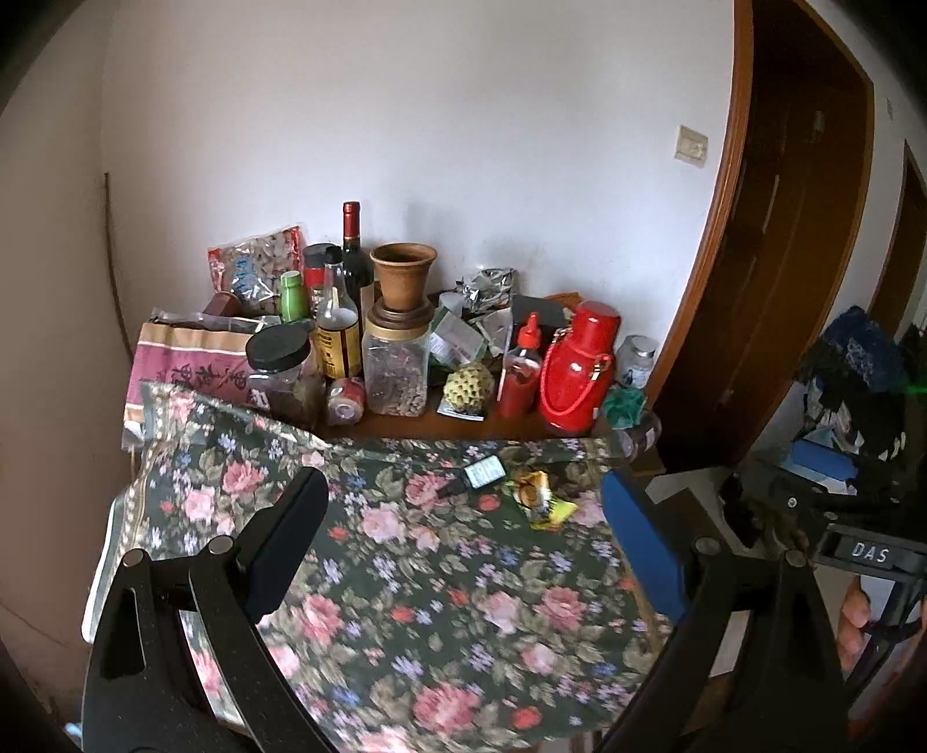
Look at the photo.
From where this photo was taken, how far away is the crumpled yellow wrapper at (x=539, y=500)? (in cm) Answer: approximately 40.9 cm
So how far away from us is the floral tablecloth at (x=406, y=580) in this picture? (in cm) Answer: approximately 32.6 cm
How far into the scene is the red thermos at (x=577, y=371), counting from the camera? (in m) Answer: approximately 0.455 m
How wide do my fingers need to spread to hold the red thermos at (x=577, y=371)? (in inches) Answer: approximately 3.8 in
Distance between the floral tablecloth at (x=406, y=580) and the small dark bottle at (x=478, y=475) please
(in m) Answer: approximately 0.147 m
